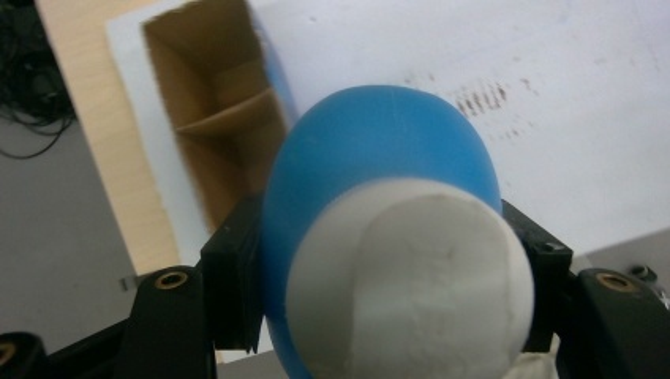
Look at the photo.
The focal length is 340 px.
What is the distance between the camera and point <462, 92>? 0.45 meters
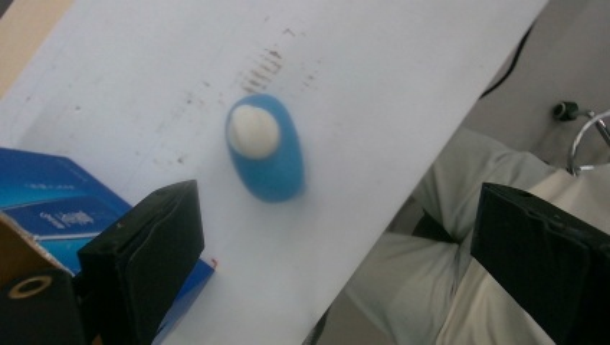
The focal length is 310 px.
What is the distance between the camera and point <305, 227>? 0.39 meters
